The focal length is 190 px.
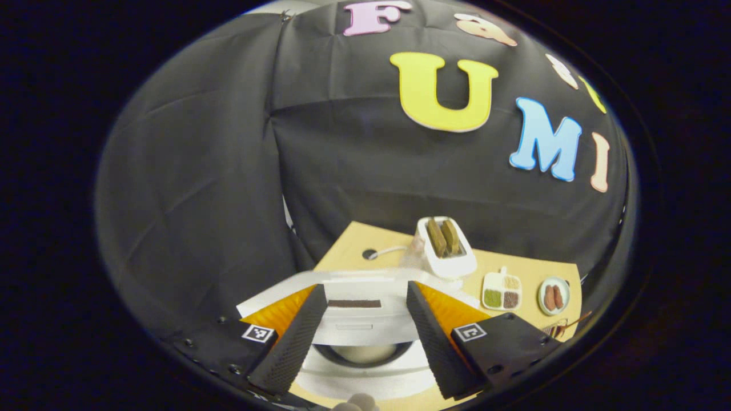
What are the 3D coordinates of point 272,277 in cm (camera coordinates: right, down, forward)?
(-51.1, 42.5, 82.9)

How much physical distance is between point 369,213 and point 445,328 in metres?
0.747

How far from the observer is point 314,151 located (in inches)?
28.40

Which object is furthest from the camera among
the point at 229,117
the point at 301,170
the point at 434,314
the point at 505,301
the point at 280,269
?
the point at 280,269

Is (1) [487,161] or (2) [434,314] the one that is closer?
(2) [434,314]

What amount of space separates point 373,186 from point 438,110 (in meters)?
0.422

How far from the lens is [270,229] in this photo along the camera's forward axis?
31.41 inches

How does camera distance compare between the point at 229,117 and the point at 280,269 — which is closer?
the point at 229,117

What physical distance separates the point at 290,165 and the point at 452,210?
2.483ft

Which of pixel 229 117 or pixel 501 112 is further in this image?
pixel 229 117

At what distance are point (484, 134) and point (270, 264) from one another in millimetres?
1150

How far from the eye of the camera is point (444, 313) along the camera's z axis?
0.293 ft

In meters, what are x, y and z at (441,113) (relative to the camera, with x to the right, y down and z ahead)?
(0.251, -0.359, 0.499)

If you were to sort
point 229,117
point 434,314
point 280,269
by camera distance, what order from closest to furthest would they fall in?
point 434,314 < point 229,117 < point 280,269

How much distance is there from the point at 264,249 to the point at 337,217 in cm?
41.5

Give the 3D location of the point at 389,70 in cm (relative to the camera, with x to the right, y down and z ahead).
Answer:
(8.0, -54.6, 45.9)

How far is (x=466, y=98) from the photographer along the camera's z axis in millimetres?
442

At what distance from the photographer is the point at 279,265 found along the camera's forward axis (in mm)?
870

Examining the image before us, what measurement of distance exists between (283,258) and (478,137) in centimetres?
110.2

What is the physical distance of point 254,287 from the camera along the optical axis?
0.724 metres

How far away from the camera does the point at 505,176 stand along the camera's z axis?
53.5cm

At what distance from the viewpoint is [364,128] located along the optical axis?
613mm

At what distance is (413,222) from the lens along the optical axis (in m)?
0.775
